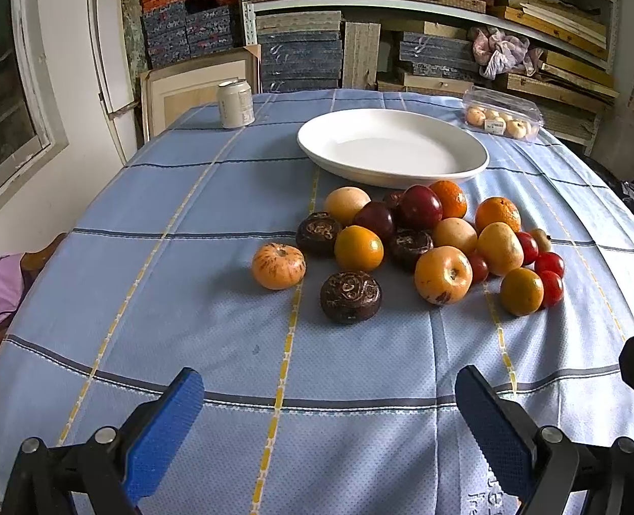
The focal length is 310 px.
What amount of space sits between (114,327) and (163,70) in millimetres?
1547

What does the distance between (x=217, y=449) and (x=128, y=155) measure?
1661 mm

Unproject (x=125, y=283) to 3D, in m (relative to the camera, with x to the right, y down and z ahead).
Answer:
(-0.183, 0.021, 0.257)

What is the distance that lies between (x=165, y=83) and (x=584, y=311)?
1704mm

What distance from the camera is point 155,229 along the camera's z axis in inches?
12.38

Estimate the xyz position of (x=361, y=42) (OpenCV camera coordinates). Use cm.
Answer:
(19.1, -100.3, 118.7)

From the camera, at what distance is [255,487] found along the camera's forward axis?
0.443 feet

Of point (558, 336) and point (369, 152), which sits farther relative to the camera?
point (369, 152)

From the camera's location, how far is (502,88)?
3.638 ft

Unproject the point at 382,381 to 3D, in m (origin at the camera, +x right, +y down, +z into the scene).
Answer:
(0.041, 0.078, 0.182)

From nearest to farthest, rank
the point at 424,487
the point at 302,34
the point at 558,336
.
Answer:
1. the point at 424,487
2. the point at 558,336
3. the point at 302,34

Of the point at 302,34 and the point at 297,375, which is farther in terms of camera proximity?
the point at 302,34

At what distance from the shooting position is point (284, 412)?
0.171 metres

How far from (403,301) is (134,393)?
21.2cm

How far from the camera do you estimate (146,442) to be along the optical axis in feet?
0.208

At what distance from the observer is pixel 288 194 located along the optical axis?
34.6 cm

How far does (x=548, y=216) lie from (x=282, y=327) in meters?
0.342

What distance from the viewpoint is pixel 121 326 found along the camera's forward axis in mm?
221

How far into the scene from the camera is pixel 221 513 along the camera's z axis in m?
0.122

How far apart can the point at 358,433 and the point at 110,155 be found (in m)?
1.616

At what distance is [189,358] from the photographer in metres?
0.200

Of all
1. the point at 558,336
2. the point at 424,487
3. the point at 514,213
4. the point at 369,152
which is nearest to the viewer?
the point at 424,487

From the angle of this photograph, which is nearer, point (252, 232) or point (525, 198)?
point (252, 232)
